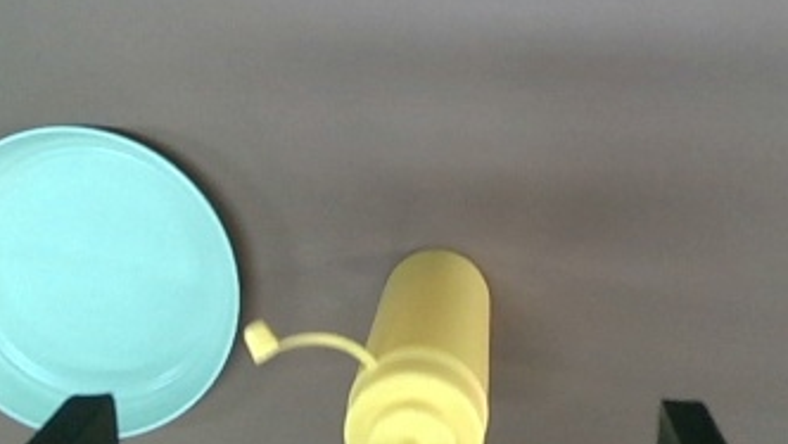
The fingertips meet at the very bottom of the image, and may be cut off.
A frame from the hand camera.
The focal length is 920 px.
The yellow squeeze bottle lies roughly 0.236 meters from the fingertips.
